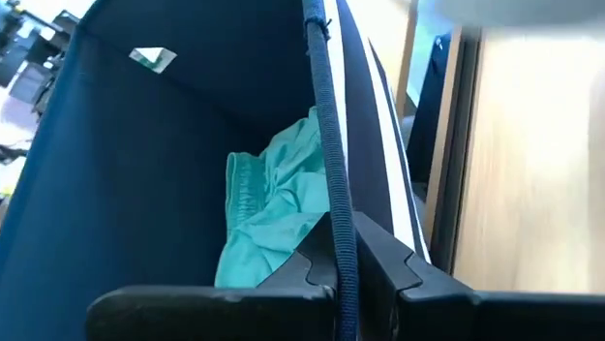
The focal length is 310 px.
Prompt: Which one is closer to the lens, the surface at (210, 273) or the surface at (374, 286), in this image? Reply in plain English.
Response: I'd say the surface at (374, 286).

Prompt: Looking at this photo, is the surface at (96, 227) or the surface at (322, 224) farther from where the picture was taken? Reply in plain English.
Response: Farther: the surface at (96, 227)

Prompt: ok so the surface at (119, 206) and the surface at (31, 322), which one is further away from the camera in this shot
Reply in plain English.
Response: My answer is the surface at (119, 206).

